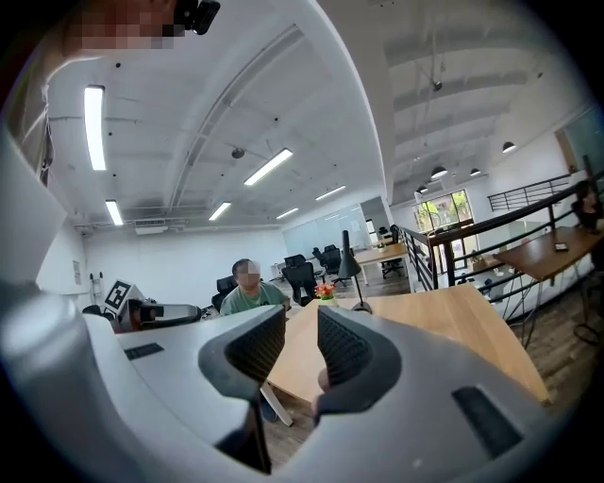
<question>Say which is more distant from the camera: pixel 219,245 or pixel 171,236.</question>
<answer>Pixel 219,245</answer>
<question>I want to know how far pixel 200,278 is from pixel 184,299. (Unit: feet)</question>
<answer>Approx. 2.9 feet</answer>
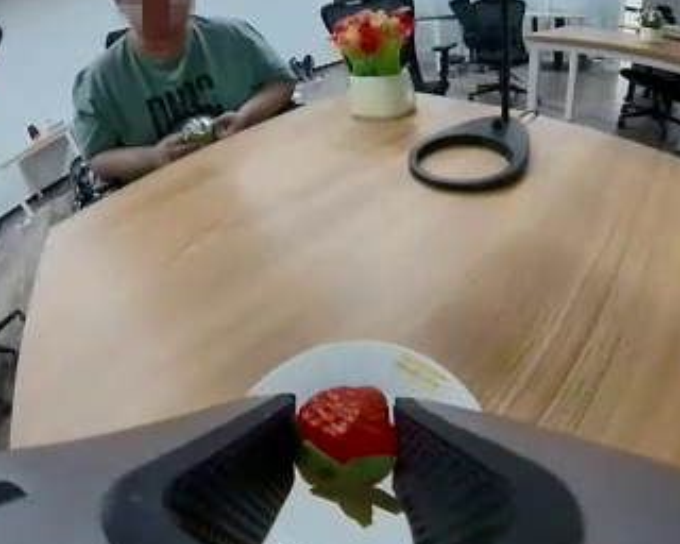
<question>Say which is more distant from the camera: pixel 62,145 or pixel 66,302.</question>
<answer>Pixel 62,145</answer>
<question>I want to know how far pixel 66,302 is from pixel 491,277. (Unit: feet)</question>
<answer>Approx. 1.5 feet</answer>
